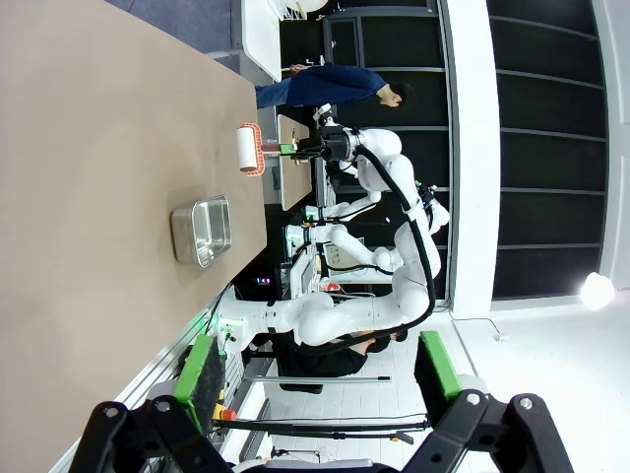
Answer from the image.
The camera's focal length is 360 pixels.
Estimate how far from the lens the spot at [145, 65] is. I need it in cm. It's about 53.1 cm away.
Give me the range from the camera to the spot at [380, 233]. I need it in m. I'd say 4.356 m.
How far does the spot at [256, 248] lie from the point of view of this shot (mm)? I'd say 1189 mm.
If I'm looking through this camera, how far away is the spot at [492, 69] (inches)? Maybe 135.0 in.
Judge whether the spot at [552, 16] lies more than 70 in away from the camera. yes
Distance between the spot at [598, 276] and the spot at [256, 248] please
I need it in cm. I'd say 473.3 cm.
